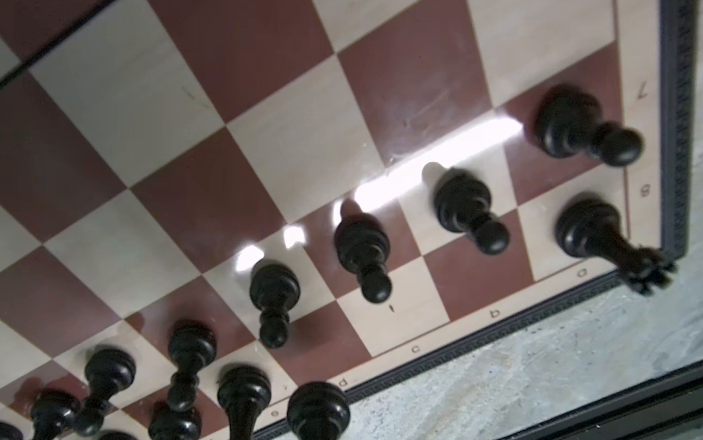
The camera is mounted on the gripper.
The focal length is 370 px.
Prompt: If I'm looking through this camera, how far away is the point at x=267, y=373?
Response: 5.2 in.

Prompt: How far is the point at x=147, y=407 to the board at x=200, y=84?
Response: 4.5 in.

Prompt: What's the camera's distance to the board at x=200, y=84?
Response: 3.4 in.

Prompt: How far away does the point at x=148, y=315 sit from the point where this was shot?
Response: 4.4 in.

Prompt: I'd like the distance from the camera to the point at x=290, y=237.
Response: 4.3 in.

Prompt: Camera-to-point at x=147, y=407 range?
Response: 5.1 in.

